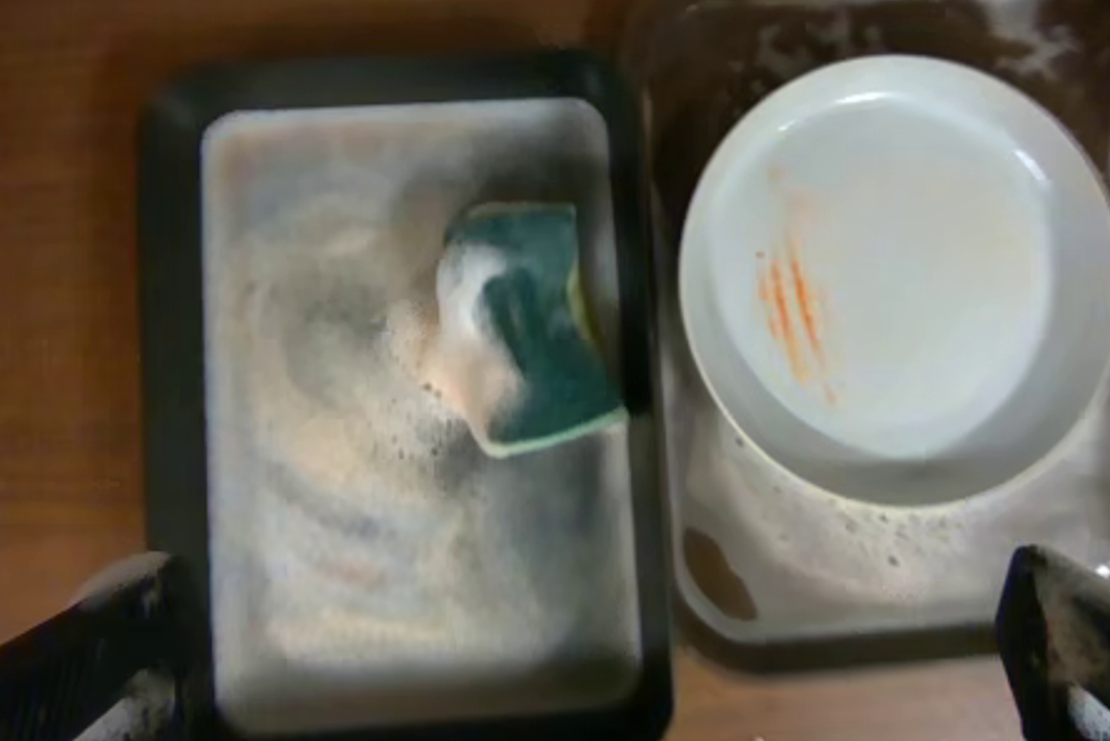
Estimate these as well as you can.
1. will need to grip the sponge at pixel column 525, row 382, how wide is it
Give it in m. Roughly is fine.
0.06 metres
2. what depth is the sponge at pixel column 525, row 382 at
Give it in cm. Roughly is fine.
31 centimetres
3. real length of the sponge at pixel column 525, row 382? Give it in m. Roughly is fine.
0.09 metres
